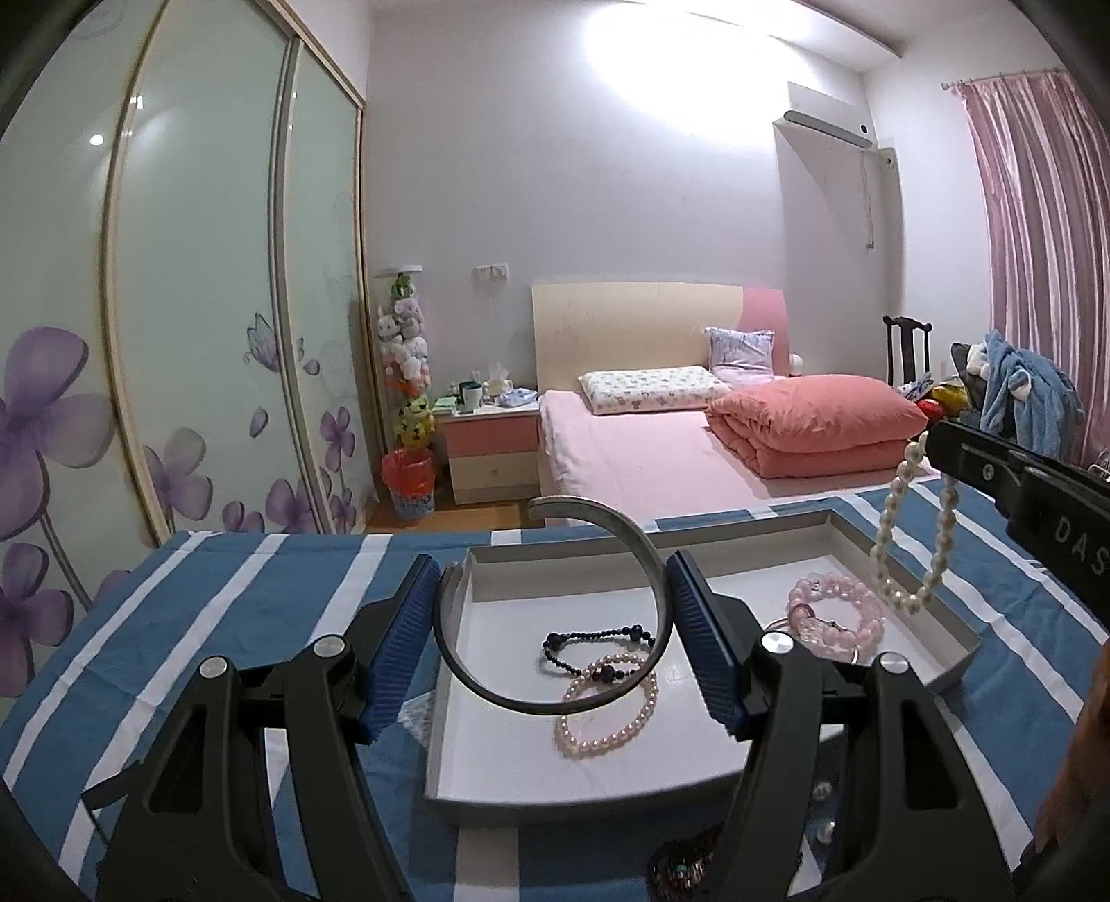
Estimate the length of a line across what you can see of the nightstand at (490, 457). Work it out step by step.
True span ≈ 45.8 cm
Edges: (486, 405), (495, 500)
Span in pixels = √((495 - 486)² + (500 - 405)²) = 95 px
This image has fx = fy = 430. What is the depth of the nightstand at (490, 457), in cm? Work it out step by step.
Depth = focal length · true span / span in pixels = 430 · 45.8 / 95 = 207.3 cm
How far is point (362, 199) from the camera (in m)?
1.816
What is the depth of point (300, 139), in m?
1.110
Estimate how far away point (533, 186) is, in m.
1.912
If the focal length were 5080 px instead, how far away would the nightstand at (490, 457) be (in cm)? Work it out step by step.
Depth = focal length · true span / span in pixels = 5080 · 45.8 / 95 = 2449.1 cm
